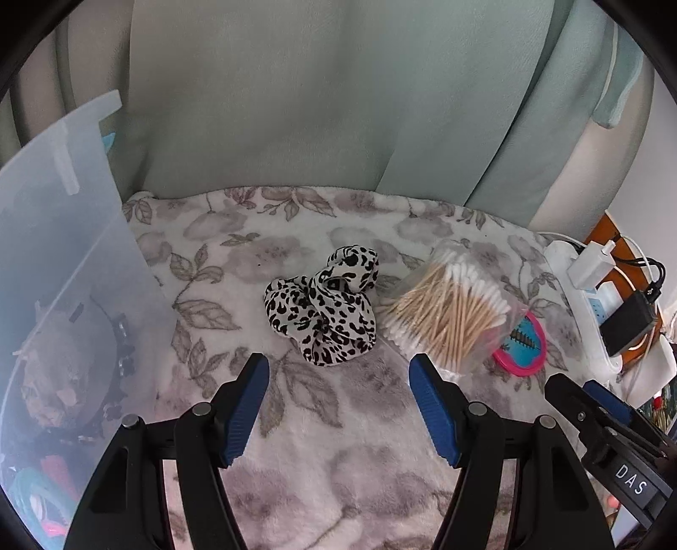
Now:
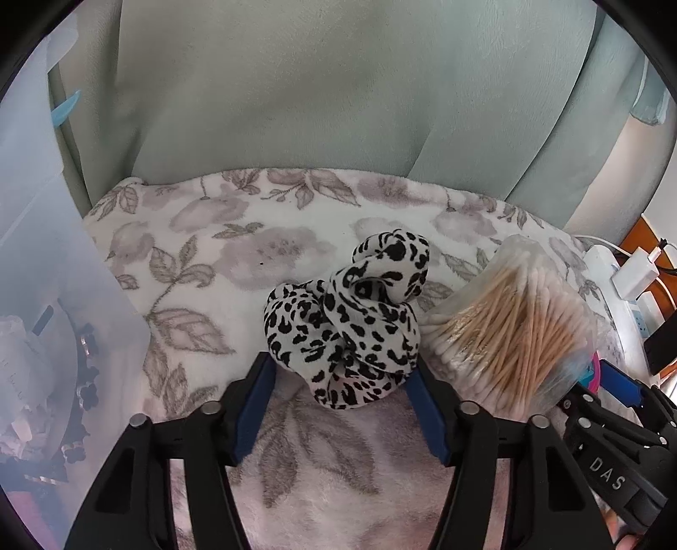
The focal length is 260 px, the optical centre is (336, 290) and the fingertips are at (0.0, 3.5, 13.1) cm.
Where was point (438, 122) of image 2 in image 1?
[398, 146]
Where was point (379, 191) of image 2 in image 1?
[352, 203]
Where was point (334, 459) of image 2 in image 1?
[310, 400]
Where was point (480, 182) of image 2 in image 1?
[439, 191]
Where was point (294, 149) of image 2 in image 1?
[282, 169]
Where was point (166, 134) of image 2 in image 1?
[175, 157]
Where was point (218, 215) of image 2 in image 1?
[223, 227]
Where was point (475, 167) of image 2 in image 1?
[432, 179]
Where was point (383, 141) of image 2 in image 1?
[354, 162]
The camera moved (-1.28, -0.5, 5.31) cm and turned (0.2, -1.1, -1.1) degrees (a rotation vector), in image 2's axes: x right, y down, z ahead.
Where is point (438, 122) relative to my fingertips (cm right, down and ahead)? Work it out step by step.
Match in image 1: (398, 146)
Lens distortion: too large to triangulate
Estimated depth: about 15.4 cm
Right of the camera: about 7.7 cm
Down from the camera: about -12.7 cm
From the fingertips = (right, down, depth) - fingertips = (7.7, -12.7, 15.4) - (0.0, 3.5, 13.1) = (7.7, -16.2, 2.3) cm
Between the fingers? no
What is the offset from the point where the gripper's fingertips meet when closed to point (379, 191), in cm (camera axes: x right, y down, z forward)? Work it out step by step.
Match in image 1: (352, 203)
Lens distortion: too large to triangulate
Estimated depth: about 20.3 cm
Right of the camera: about 3.6 cm
Down from the camera: about -8.3 cm
From the fingertips = (right, down, depth) - fingertips = (3.6, -8.3, 20.3) - (0.0, 3.5, 13.1) = (3.6, -11.8, 7.2) cm
Between the fingers? no
